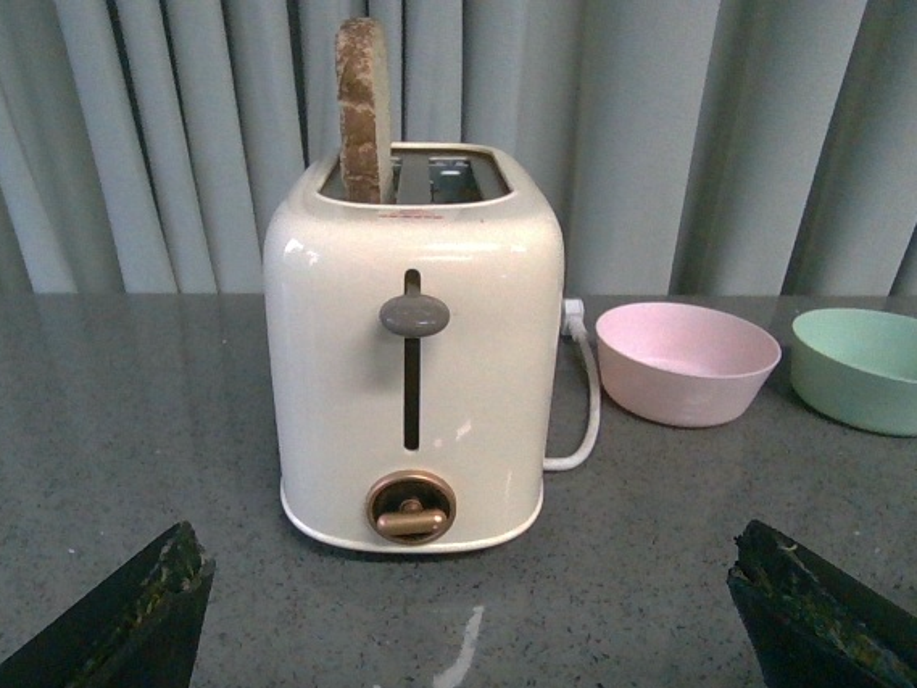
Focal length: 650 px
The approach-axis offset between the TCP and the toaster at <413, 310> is 13cm.
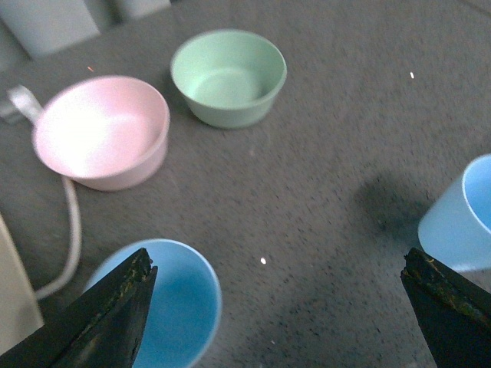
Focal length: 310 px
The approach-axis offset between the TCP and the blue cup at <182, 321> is 8cm.
